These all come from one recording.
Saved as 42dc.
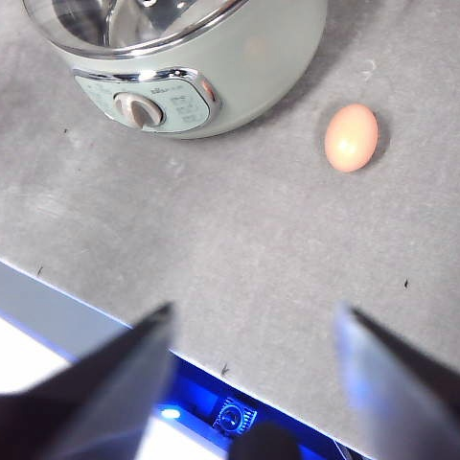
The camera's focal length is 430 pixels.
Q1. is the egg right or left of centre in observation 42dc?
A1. right

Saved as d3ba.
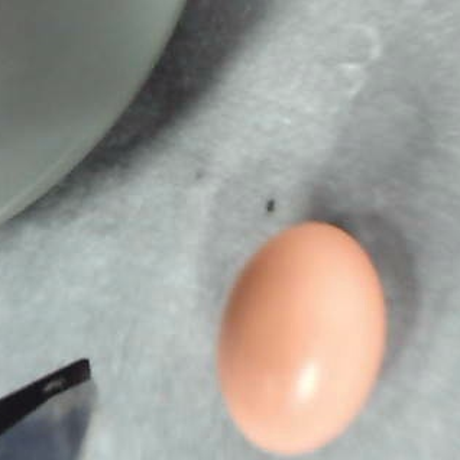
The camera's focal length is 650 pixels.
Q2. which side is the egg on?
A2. right

